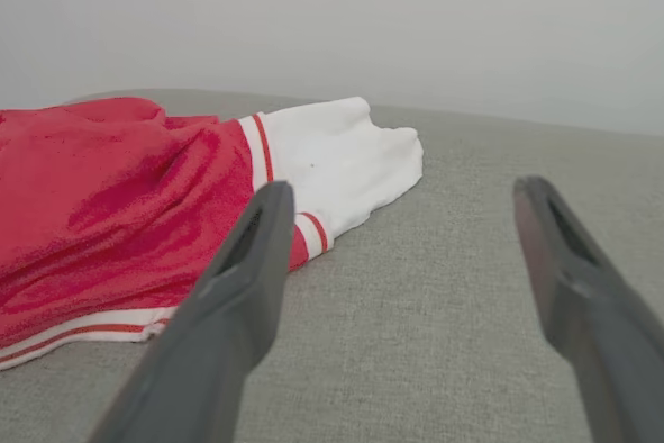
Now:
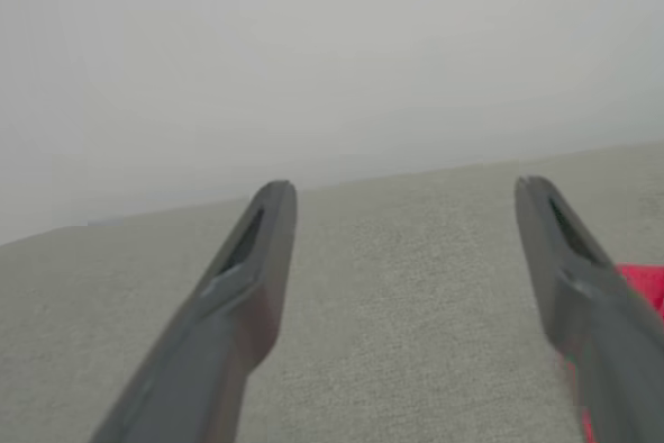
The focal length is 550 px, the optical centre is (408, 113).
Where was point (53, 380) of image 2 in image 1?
hidden
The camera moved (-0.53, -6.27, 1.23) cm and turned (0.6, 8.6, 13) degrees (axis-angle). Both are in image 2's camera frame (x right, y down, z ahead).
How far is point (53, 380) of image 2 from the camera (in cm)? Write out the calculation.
In image 1: hidden, so can't triangulate
Depth ~ 31.6 cm
